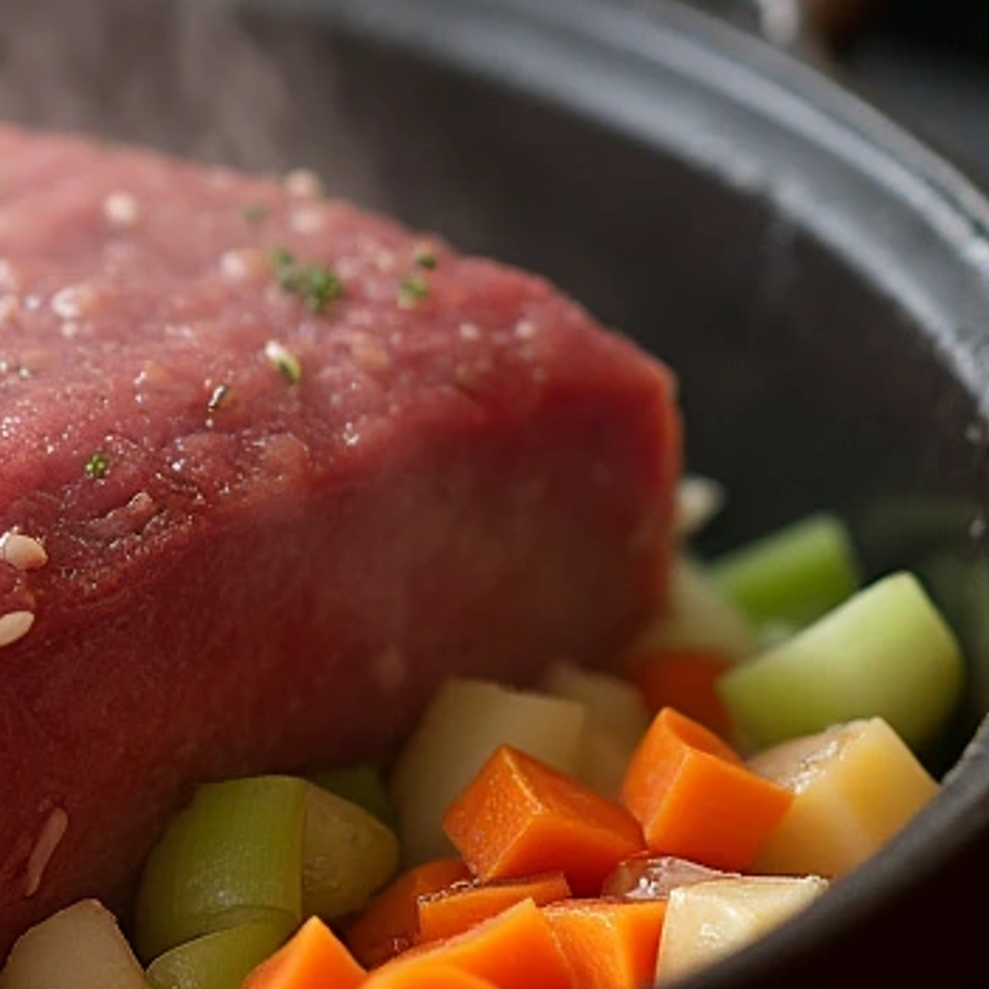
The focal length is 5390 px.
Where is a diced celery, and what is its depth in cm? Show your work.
Location: (852, 669)
Opposite edges: (722, 705), (956, 638)
Span in the image = √((956 - 722)² + (705 - 638)²) = 243 px
Actual span ≈ 2.6 cm
Depth = focal length × actual span / span in the image = 5390 × 2.6 / 243 = 57.7 cm
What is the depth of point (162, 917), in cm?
55.0
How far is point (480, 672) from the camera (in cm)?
58.6
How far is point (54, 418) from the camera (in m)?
0.55
